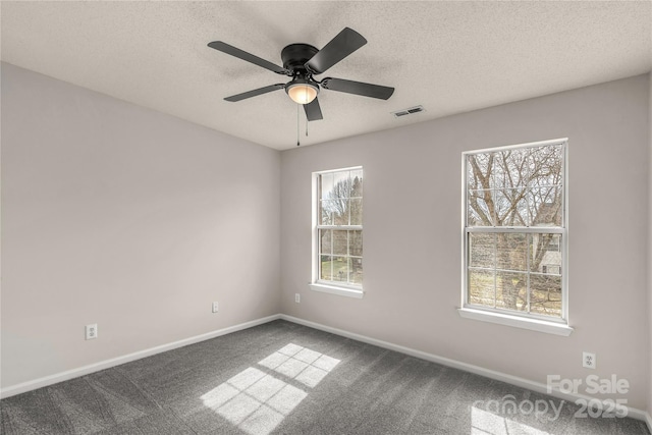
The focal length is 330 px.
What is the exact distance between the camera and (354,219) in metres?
4.10

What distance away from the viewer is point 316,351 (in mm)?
3471

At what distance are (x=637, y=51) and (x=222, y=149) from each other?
3.78m

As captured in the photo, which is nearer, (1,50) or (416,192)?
(1,50)

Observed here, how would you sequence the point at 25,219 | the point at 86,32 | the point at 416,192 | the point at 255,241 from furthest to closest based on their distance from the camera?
the point at 255,241
the point at 416,192
the point at 25,219
the point at 86,32

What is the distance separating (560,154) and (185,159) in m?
3.66

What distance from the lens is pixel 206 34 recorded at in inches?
79.6

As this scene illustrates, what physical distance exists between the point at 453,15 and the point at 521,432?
2632 mm

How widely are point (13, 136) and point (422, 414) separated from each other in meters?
3.74

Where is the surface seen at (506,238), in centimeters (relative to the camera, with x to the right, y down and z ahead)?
(166, 20, 299)

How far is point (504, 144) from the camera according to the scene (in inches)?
115

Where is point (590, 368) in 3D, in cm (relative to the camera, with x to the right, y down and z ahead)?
(204, 116, 251)

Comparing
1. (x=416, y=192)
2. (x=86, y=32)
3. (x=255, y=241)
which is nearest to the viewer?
(x=86, y=32)

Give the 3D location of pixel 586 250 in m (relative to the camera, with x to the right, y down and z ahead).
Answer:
(2.04, 0.26, 2.55)

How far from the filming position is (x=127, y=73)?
2.57 meters

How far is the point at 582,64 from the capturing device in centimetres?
223

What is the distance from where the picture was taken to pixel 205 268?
3.82 meters

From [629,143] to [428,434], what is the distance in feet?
8.32

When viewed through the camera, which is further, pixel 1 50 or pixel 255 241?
pixel 255 241

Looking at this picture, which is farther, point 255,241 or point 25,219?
point 255,241

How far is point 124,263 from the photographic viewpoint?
10.2ft

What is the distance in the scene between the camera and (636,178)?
7.79 ft

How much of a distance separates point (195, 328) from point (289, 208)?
6.42ft
